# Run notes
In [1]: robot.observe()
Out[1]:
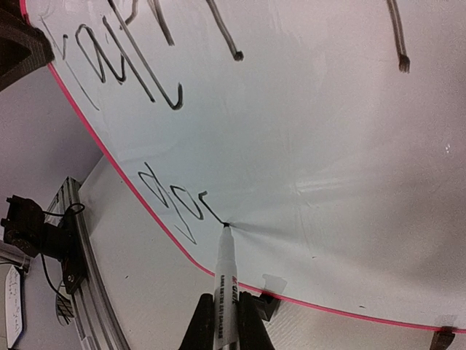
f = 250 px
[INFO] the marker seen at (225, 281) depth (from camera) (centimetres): 10.0
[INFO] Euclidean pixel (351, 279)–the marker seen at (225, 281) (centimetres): 7.4
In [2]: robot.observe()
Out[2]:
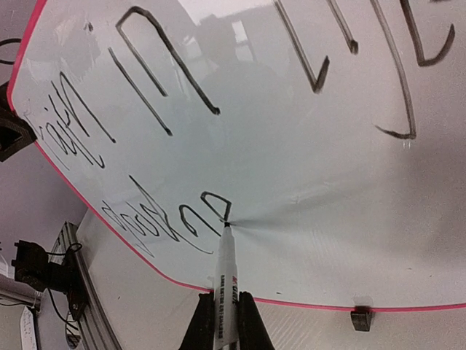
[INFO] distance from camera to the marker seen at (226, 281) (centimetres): 10.2
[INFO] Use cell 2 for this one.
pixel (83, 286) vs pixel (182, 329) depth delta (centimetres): 16.6
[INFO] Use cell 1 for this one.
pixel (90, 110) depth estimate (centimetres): 13.1
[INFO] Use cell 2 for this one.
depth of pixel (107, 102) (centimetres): 11.1
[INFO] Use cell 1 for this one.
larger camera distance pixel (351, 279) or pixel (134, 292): pixel (134, 292)
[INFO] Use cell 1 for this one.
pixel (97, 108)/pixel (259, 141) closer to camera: pixel (259, 141)
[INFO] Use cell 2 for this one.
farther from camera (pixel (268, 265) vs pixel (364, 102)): pixel (268, 265)
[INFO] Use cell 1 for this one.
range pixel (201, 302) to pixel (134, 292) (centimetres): 27.7
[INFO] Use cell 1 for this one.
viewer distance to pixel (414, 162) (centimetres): 6.0
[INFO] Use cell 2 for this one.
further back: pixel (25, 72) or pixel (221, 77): pixel (25, 72)
